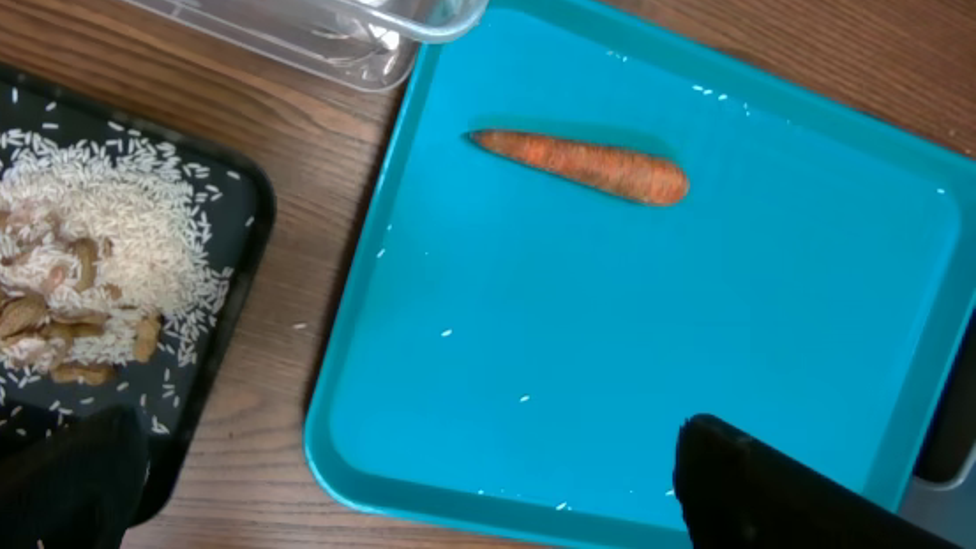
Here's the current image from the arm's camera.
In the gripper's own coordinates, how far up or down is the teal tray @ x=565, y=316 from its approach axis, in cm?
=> 12.1 cm down
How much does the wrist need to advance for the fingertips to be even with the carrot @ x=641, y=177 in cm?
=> 22.0 cm
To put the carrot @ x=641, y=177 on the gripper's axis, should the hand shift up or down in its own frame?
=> down
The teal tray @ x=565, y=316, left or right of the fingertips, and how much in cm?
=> 9.1 cm right
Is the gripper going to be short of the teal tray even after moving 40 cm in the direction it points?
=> nope
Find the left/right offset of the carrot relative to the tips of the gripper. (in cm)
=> 12.4 cm right
